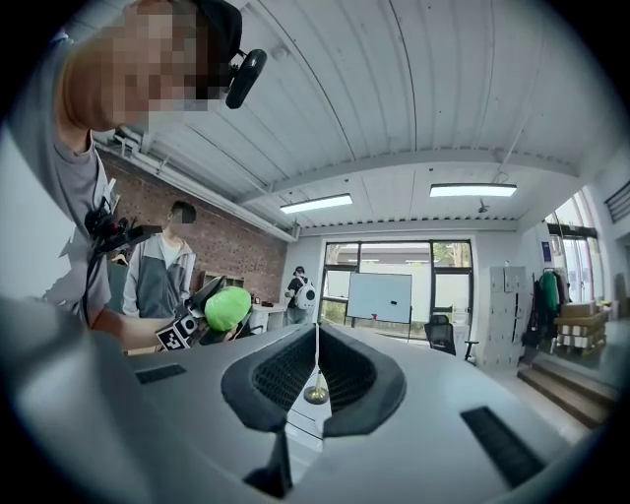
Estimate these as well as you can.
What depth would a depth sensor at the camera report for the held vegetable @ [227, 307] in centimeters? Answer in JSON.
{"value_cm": 24}
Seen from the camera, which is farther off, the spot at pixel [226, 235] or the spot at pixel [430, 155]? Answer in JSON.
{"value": "spot at pixel [226, 235]"}
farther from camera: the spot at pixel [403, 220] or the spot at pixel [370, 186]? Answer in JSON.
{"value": "spot at pixel [403, 220]"}
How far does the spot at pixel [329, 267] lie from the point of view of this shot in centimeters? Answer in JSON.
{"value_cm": 394}
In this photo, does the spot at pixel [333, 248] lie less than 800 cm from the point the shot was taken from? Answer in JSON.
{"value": true}
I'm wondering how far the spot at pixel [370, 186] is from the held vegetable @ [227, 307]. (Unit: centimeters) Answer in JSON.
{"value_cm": 238}
